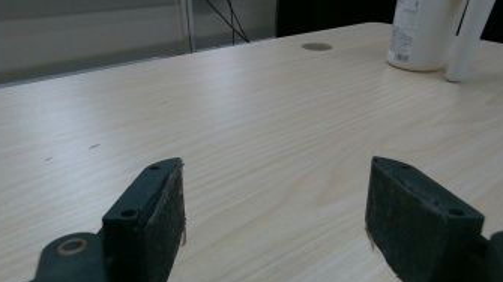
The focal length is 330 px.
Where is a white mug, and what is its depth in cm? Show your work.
Position in the image: (428, 47)
Endpoints: (395, 13), (479, 35)
Span in pixels = √((479 - 395)² + (35 - 13)²) = 87 px
Real span ≈ 9.3 cm
Distance from the camera = focal length · real span / span in pixels = 330 · 9.3 / 87 = 35.3 cm
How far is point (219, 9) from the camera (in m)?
1.599
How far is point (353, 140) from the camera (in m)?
0.262
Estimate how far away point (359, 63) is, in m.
0.438
